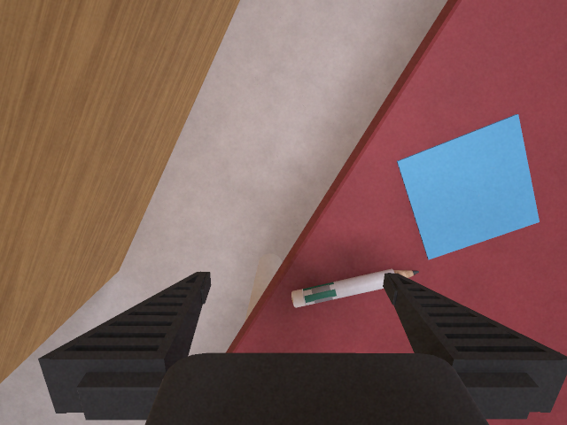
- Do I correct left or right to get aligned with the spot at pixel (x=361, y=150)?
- right
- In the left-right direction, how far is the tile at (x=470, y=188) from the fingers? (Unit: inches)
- right 5.5 inches
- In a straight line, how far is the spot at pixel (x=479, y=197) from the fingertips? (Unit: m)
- 0.184 metres
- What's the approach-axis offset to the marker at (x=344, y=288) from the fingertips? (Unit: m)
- 0.100 metres
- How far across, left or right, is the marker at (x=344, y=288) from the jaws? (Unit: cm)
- right 4.5 centimetres
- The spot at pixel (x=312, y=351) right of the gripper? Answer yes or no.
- yes
